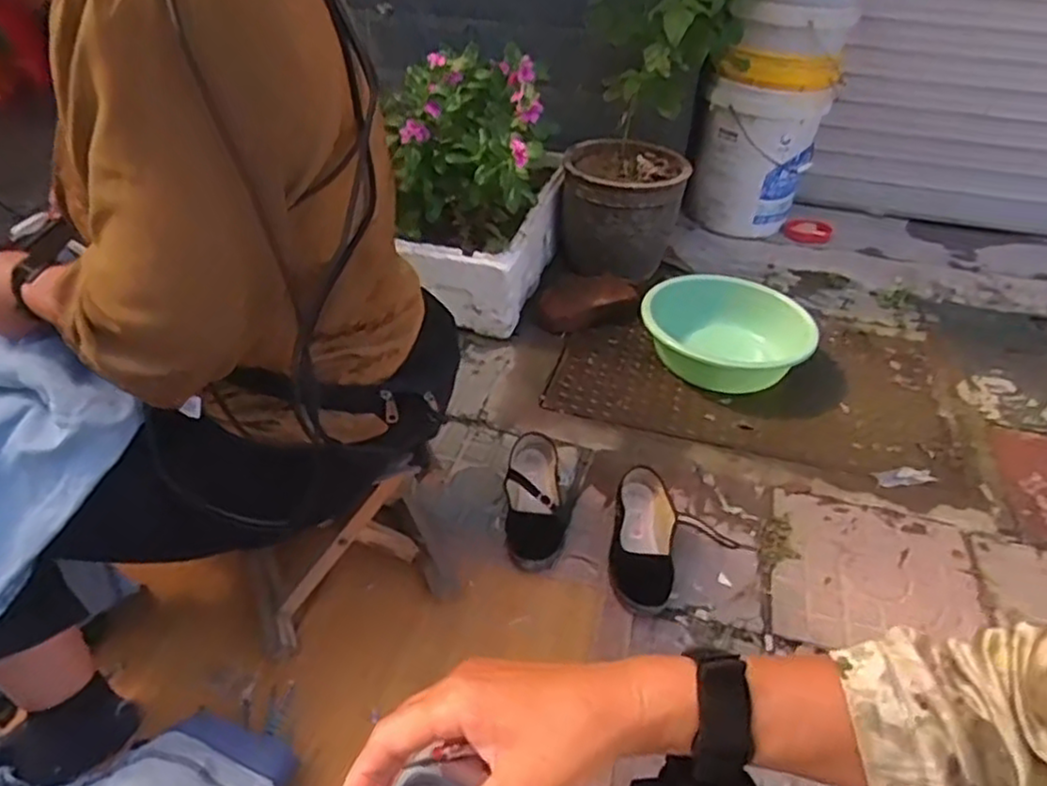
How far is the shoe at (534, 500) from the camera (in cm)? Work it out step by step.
Opposite edges: (533, 431), (536, 570)
Physical span parallel to the image plane ≈ 21.0 cm
Span in the image = √((536 − 533)² + (570 − 431)²) = 139 px
Focal length ≈ 720 px
Depth = focal length × physical span / span in the image = 720 × 21.0 / 139 = 108.8 cm
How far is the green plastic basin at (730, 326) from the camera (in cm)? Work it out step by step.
Opposite edges: (641, 301), (816, 350)
Physical span parallel to the image plane ≈ 37.6 cm
Span in the image = √((816 − 641)² + (350 − 301)²) = 182 px
Depth = focal length × physical span / span in the image = 720 × 37.6 / 182 = 148.7 cm
